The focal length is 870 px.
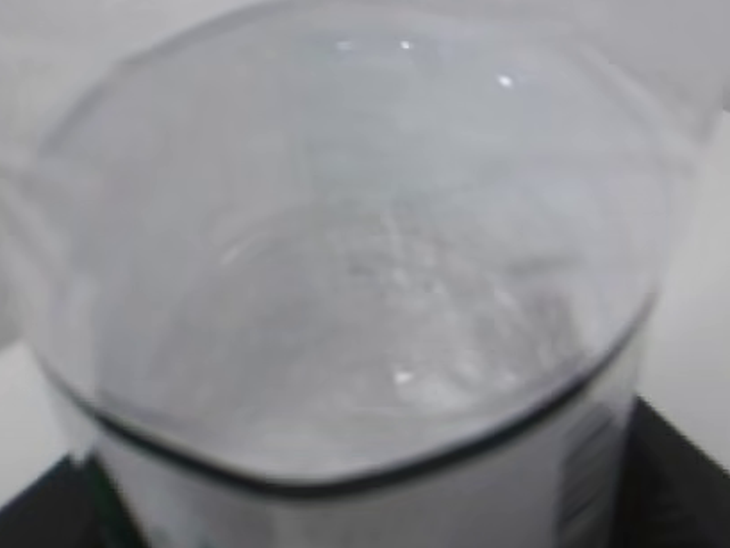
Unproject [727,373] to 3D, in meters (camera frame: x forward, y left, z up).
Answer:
(0.263, -0.108, -0.030)

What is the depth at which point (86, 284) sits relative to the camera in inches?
10.49

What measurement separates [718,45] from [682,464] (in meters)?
0.328

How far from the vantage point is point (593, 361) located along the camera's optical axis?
0.840ft

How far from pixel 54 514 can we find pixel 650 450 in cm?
6.0

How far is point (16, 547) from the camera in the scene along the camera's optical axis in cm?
7.9

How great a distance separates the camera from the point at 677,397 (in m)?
0.257

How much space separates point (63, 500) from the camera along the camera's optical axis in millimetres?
86

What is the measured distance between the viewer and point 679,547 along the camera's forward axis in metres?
0.077

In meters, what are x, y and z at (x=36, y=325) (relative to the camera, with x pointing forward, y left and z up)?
(0.272, 0.100, -0.016)

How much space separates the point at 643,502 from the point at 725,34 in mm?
333

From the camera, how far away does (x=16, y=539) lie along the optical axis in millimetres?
80

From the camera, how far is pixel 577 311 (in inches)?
10.73

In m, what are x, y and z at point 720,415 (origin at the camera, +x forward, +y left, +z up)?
(0.251, -0.101, -0.040)

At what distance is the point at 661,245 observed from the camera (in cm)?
30.5
